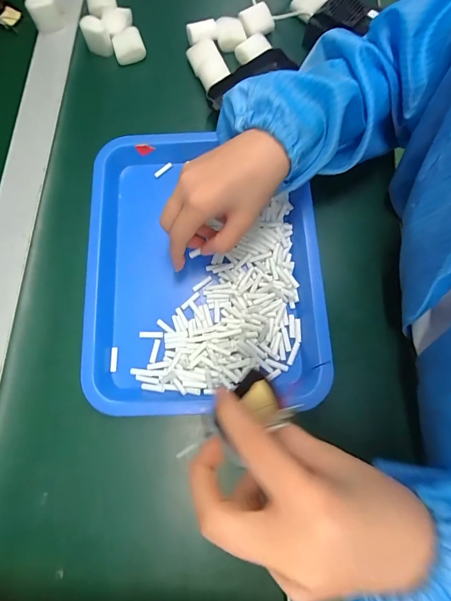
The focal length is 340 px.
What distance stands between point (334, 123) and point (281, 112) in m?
0.045

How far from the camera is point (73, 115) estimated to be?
400mm

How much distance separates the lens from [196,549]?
315 millimetres

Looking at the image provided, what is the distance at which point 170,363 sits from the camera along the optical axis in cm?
32.2

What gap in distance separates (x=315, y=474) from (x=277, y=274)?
206 mm

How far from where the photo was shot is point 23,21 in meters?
0.415

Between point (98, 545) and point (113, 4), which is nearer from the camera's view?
point (98, 545)

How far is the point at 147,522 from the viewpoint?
1.058ft

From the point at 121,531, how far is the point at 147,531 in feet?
0.075

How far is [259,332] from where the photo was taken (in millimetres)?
330

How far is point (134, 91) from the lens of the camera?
431 mm

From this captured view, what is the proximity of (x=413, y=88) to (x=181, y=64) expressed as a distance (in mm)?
275

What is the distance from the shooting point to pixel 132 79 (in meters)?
0.422

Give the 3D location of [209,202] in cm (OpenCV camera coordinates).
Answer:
(-1.3, -7.9, 26.1)

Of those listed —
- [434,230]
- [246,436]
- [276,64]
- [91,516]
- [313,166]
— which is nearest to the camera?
[246,436]

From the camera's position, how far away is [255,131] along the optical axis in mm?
262

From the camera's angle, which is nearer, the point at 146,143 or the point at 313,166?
the point at 313,166

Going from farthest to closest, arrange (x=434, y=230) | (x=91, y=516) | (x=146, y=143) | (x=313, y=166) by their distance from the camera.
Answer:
(x=146, y=143) → (x=91, y=516) → (x=313, y=166) → (x=434, y=230)

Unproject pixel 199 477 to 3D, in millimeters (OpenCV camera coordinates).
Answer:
(-14, 87, 178)

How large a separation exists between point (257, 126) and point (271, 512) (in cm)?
25.4

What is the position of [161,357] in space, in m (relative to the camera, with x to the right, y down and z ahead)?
(-0.063, 0.052, 0.328)

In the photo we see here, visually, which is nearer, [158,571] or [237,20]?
[158,571]

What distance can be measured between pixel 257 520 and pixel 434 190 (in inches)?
9.61
